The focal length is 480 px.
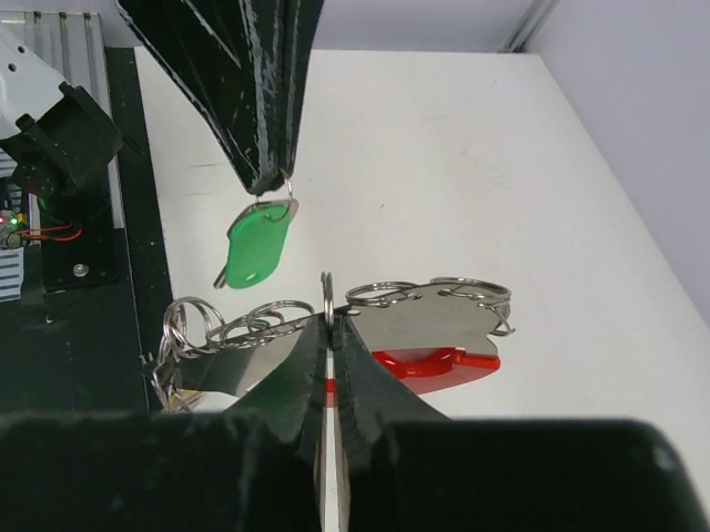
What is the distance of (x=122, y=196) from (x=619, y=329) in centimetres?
64.7

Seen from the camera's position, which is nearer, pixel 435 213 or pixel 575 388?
pixel 575 388

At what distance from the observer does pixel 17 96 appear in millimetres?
376

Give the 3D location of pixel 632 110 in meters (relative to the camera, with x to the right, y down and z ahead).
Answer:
(0.433, -0.244, 0.762)

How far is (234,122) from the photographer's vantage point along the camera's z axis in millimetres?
147

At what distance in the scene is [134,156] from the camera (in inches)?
21.93

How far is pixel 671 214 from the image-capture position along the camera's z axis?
729 millimetres

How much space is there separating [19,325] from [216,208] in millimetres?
231

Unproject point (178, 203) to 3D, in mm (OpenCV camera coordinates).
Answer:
(-204, -72, 543)

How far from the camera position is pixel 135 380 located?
0.442 m

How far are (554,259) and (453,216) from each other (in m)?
0.155

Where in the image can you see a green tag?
[257, 246]

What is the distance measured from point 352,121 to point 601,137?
17.36 inches

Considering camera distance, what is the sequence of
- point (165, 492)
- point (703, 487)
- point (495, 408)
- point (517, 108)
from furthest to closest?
point (517, 108)
point (703, 487)
point (495, 408)
point (165, 492)

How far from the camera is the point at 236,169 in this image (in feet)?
0.497

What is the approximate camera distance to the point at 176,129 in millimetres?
590

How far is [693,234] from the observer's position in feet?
2.305

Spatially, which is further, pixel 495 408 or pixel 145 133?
pixel 145 133
